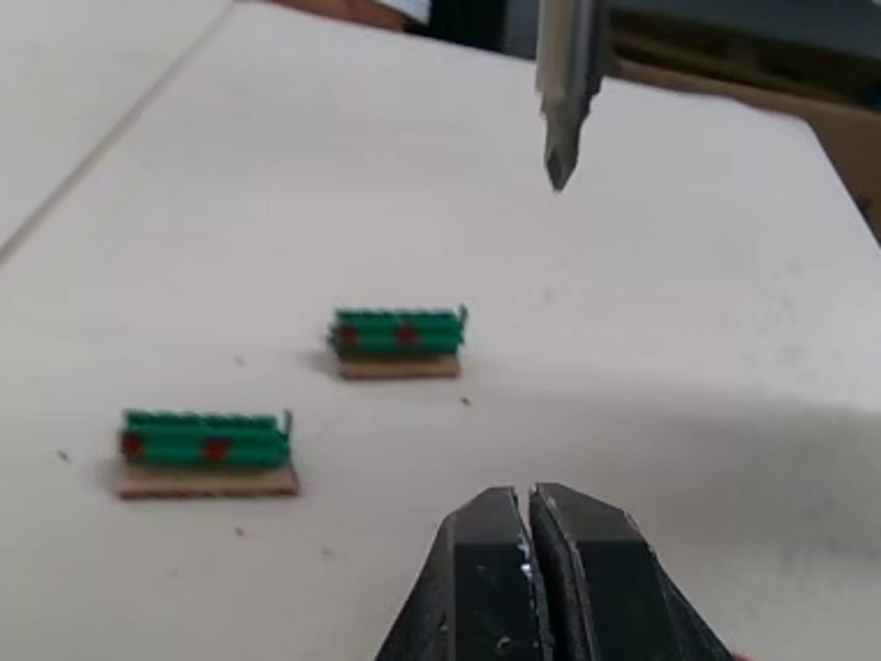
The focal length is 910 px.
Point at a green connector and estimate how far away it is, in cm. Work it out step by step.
Pixel: (151, 437)
Opposite edges: (121, 437), (289, 442)
Size in pixels = √((289 − 121)² + (442 − 437)²) = 168 px
Actual size ≈ 4.7 cm
Depth = focal length × actual size / size in pixels = 910 × 4.7 / 168 = 25.5 cm
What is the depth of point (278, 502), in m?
0.262
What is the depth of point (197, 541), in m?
0.245
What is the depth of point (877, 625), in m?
0.268
